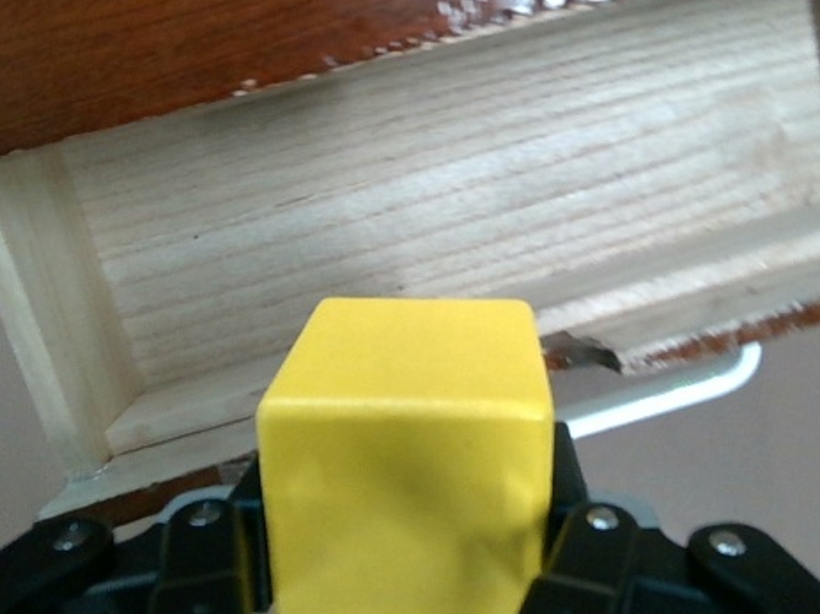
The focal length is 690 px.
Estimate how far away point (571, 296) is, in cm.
25.1
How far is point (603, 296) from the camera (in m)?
0.25
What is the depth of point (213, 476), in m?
0.21
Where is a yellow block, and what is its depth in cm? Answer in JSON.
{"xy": [406, 411], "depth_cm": 11.6}
